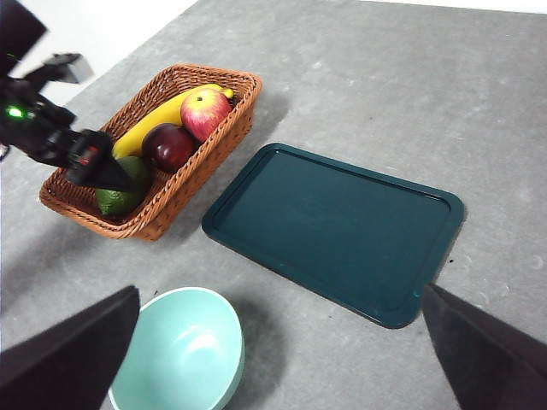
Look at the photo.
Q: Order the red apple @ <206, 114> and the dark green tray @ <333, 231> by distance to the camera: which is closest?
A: The dark green tray.
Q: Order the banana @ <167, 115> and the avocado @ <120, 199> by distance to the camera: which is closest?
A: The avocado.
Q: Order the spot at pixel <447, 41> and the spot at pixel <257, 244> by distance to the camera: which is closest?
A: The spot at pixel <257, 244>.
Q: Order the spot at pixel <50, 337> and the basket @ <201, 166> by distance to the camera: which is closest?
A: The spot at pixel <50, 337>.
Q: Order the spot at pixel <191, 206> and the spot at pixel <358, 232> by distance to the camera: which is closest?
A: The spot at pixel <358, 232>.
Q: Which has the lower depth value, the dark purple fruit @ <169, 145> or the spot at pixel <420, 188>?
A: The spot at pixel <420, 188>.
